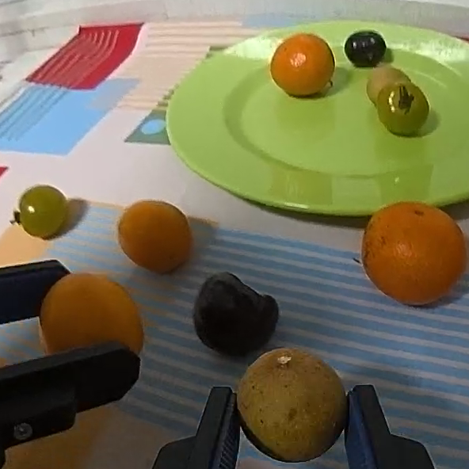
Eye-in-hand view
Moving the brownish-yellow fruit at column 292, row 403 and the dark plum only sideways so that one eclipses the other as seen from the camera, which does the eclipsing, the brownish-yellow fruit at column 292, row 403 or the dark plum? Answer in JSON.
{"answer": "the brownish-yellow fruit"}
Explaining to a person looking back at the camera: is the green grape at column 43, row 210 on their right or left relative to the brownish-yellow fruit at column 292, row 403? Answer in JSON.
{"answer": "right"}
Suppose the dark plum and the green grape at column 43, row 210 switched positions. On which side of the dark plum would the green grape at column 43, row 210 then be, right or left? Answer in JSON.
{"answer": "right"}
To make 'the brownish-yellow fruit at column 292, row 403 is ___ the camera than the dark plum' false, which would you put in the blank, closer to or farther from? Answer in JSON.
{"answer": "farther from"}
